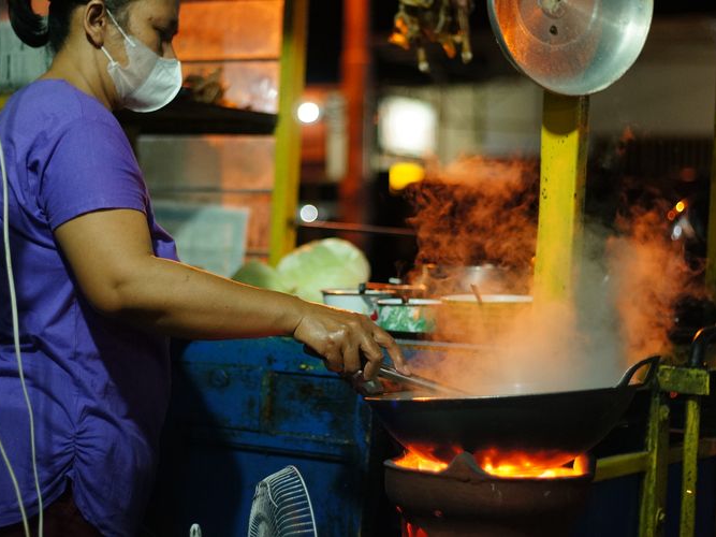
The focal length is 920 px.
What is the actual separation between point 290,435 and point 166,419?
51 cm

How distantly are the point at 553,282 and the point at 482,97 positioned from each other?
12290mm

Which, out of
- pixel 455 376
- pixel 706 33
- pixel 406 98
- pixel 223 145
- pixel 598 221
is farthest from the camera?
pixel 406 98

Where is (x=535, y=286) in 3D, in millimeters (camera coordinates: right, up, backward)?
(558, -56, -2900)

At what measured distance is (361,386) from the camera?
210 centimetres

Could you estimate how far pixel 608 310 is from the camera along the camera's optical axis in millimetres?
3221

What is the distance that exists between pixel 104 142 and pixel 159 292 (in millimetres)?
344

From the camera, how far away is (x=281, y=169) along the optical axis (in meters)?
5.31

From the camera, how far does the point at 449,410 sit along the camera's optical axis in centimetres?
201

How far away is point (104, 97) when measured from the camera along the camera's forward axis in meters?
2.13

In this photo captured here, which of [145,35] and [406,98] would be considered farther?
[406,98]

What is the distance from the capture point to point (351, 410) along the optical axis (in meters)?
2.94

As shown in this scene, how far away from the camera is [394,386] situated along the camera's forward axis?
242 centimetres

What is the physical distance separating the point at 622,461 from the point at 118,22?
1938 millimetres

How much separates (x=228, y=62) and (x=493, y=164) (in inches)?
67.5

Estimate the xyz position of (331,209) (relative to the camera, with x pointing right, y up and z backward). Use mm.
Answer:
(-463, 1010, -15857)

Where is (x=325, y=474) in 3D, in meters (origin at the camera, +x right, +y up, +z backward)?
(-0.10, -0.66, -2.95)

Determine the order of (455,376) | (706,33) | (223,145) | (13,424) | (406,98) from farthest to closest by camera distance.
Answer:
(406,98) → (706,33) → (223,145) → (455,376) → (13,424)

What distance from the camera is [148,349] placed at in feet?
7.11

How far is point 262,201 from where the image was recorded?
541 cm

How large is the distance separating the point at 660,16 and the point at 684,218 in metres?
7.10

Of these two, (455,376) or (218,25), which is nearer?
(455,376)

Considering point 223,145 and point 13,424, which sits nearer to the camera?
point 13,424
